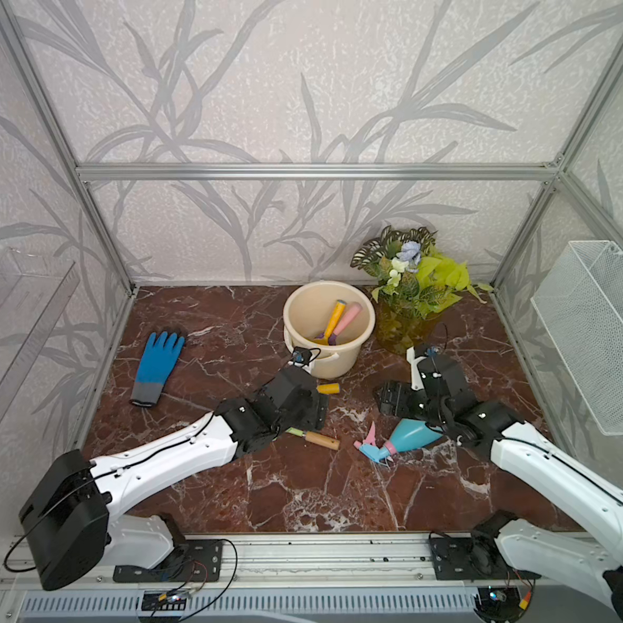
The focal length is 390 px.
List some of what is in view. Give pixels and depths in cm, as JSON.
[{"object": "teal spray bottle pink trigger", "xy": [410, 433], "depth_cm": 85.6}, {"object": "blue gardening glove", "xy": [158, 357], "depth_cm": 104.5}, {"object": "green potted plant glass vase", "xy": [415, 282], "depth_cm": 93.8}]
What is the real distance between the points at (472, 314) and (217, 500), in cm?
86.8
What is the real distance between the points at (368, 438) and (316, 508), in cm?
19.3
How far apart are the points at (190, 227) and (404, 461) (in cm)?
83.5
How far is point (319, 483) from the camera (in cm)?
84.8
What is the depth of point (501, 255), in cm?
119.5
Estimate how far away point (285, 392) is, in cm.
59.0
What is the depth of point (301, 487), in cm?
84.4
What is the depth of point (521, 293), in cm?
117.1
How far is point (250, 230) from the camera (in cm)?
112.7
